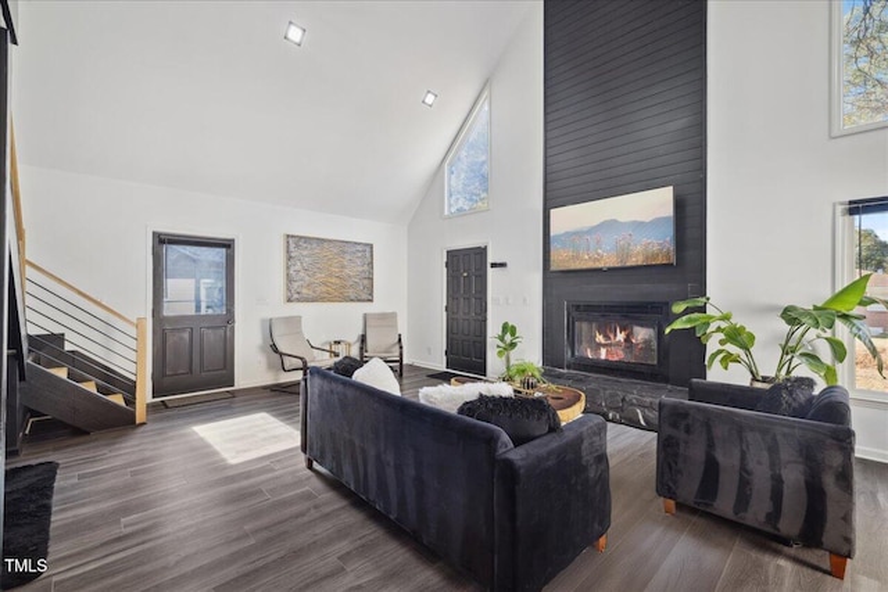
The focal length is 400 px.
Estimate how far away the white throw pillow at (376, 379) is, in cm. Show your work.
Edges: (352, 375), (401, 393)
True size ≈ 33.0 cm
Apparent size = √((401 − 352)² + (393 − 375)²) = 52 px
Depth = focal length × true size ÷ apparent size = 400 × 33.0 ÷ 52 = 253.8 cm
